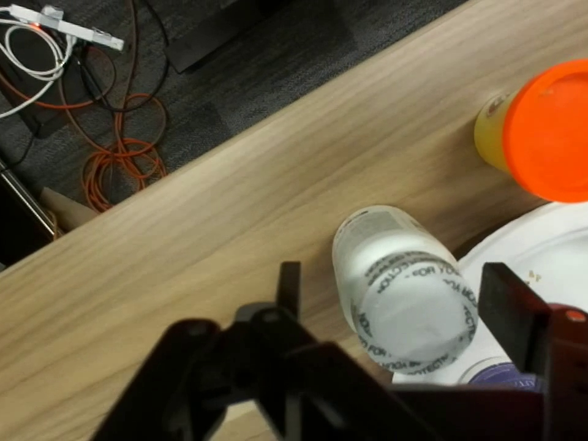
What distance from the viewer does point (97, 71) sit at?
1.24 metres

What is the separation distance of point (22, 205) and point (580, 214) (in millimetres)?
1331

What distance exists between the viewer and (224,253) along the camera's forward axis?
0.23 meters

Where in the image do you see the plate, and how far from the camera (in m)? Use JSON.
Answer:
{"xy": [565, 245], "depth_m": 0.213}

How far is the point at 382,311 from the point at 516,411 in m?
0.06

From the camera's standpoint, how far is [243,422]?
0.25 meters

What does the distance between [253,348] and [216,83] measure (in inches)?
47.65

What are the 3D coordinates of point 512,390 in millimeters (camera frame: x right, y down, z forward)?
(47, 36, 94)

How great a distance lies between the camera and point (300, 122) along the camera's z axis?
21.2 cm

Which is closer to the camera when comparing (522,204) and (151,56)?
(522,204)

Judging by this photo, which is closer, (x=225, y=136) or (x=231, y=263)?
(x=231, y=263)

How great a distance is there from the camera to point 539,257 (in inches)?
8.48

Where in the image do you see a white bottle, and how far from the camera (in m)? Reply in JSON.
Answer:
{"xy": [367, 241], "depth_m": 0.166}

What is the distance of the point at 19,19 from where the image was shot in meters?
1.20

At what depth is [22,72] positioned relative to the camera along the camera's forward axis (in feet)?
4.10

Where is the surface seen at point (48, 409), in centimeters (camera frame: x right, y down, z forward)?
(-13.3, 10.3, 24.9)

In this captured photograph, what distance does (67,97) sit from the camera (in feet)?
4.14

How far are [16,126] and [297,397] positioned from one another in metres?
1.45

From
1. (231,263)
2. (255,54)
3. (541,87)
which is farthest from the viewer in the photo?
(255,54)
